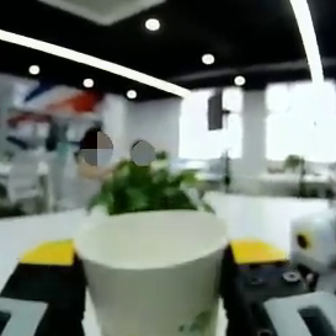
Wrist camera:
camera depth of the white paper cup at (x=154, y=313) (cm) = 8.4
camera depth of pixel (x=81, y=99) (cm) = 590.9
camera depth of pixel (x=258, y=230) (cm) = 109.3
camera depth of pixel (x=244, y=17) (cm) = 294.0
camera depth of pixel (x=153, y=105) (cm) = 660.0
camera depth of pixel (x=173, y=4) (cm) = 272.5
